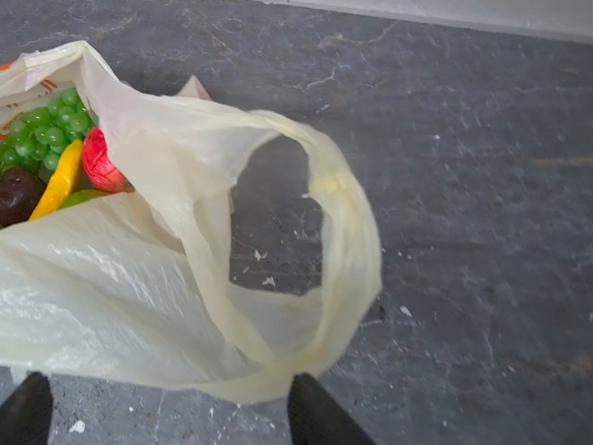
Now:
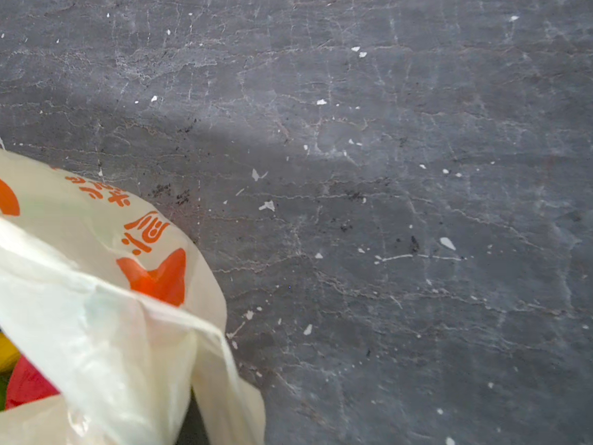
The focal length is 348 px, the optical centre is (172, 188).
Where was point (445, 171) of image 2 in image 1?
[398, 252]
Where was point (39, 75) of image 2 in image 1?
hidden
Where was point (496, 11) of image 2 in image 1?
[425, 131]
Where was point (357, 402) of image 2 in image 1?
hidden
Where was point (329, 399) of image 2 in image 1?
hidden
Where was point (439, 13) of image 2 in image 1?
[385, 129]
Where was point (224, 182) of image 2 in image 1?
[232, 261]
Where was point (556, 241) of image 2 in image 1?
[479, 309]
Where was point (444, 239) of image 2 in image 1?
[403, 308]
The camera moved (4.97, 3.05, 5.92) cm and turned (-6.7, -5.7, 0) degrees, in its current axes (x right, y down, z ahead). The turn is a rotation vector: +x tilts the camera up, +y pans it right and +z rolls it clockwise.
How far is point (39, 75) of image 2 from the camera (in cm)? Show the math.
Same point in image 1: hidden, so can't triangulate
Depth ~ 34.9 cm
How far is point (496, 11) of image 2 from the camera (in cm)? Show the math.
Same point in image 1: (425, 131)
Lens distortion: small, but non-square pixels can throw off triangulation
Depth ~ 26.6 cm
